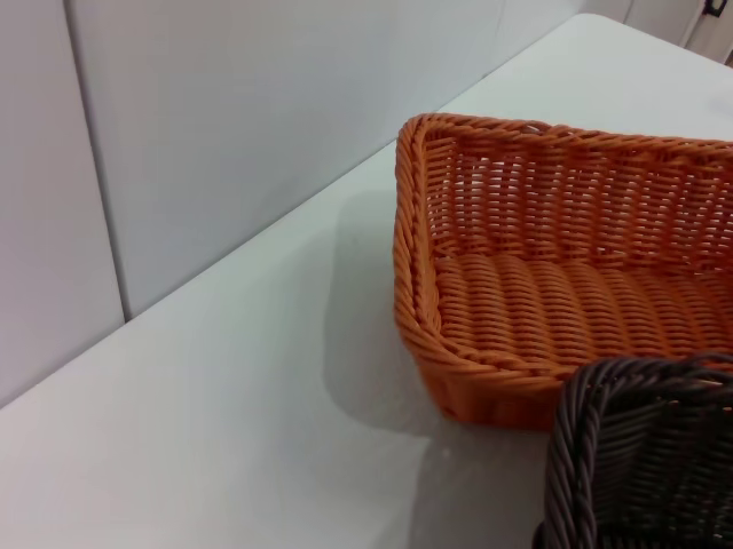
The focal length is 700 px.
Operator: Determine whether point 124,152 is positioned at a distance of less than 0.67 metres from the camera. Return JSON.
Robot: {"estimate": true}
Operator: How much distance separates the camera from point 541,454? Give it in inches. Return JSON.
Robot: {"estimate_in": 14.9}
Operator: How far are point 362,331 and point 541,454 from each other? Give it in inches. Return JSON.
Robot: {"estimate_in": 4.9}
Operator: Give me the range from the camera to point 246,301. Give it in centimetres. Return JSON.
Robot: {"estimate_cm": 43.1}
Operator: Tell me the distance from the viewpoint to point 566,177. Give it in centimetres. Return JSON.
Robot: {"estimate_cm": 45.3}
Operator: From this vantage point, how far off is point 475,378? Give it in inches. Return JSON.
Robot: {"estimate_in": 11.9}
